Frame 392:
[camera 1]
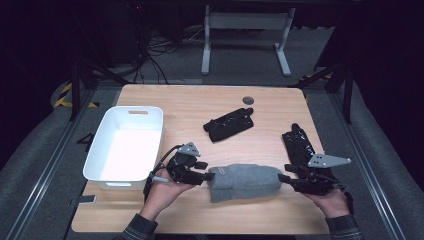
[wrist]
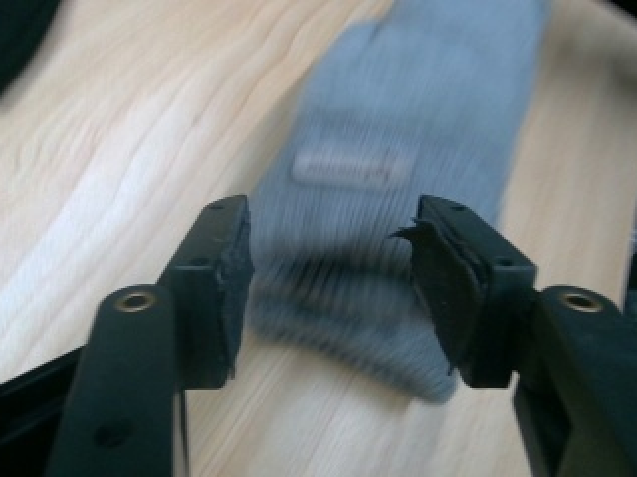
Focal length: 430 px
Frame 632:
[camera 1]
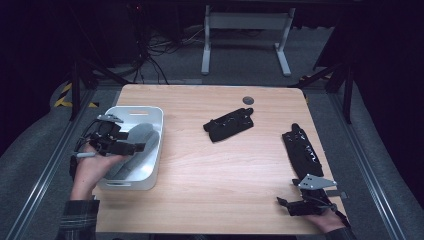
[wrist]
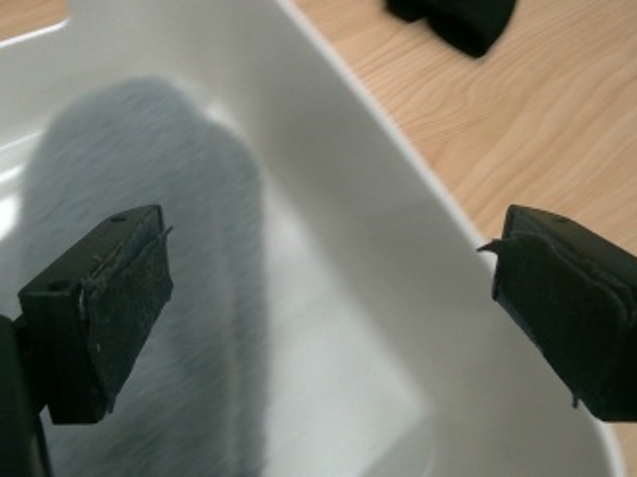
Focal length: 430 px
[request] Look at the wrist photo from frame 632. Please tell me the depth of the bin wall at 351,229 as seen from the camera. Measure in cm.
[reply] Approximately 21.6 cm.
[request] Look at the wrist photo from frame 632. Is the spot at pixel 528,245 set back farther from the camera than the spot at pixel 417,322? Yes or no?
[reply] No.
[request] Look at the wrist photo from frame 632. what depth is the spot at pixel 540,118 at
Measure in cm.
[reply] Approximately 30.3 cm.
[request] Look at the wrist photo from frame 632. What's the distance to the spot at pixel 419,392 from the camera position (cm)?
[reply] Approximately 21.5 cm.
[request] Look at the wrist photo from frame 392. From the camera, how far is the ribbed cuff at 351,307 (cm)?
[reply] Approximately 16.3 cm.
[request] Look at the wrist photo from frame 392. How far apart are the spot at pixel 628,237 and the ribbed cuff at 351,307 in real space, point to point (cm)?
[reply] Approximately 19.6 cm.
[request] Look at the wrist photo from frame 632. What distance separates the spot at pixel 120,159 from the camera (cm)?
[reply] Approximately 22.4 cm.
